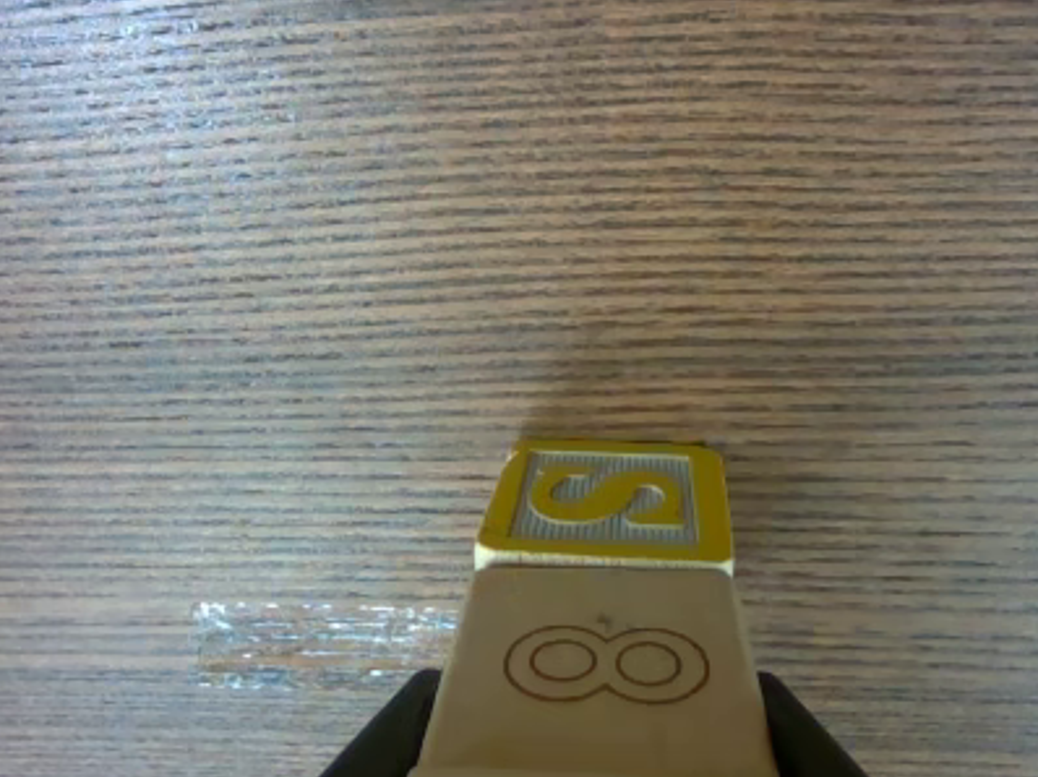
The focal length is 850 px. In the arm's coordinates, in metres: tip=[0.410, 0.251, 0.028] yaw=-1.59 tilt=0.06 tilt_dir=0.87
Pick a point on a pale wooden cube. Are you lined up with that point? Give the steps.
Pale wooden cube: at (601, 674)
Spot straight below the gripper: (609, 534)
Offset right in the picture ≈ 0.002 m
Offset up in the picture ≈ 0.014 m, ignoring height (the point only appears below the landing spot because of the viewpoint)
Picture right, in the arm's axes = (cos(yaw), sin(yaw)) = (cos(-1.59), sin(-1.59)) = (-0.019, -1.000)
Picture up, in the arm's axes = (-sin(yaw), cos(yaw)) = (1.000, -0.019)
Move = offset right · picture right + offset up · picture up = 0.002 · (-0.019, -1.000) + 0.014 · (1.000, -0.019) = (0.014, -0.002) m
Target = tip + move = (0.410, 0.251) + (0.014, -0.002) = (0.424, 0.249) m
Distance to move = √(0.014² + (-0.002)²) = 0.014 m
Lined up (within 0.02 m)? 0.014 < 0.02, so yes
